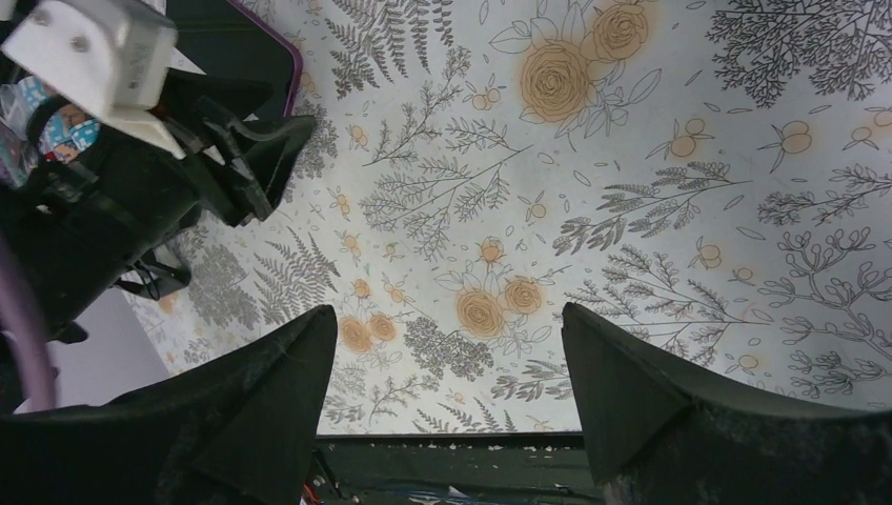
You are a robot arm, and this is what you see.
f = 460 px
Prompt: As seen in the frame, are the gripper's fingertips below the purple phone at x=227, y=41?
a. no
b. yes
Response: b

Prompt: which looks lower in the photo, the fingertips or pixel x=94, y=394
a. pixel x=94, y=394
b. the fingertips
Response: a

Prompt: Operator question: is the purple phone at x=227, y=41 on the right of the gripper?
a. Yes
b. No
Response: b

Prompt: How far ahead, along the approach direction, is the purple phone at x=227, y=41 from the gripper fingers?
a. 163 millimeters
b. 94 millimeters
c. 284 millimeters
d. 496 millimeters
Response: c

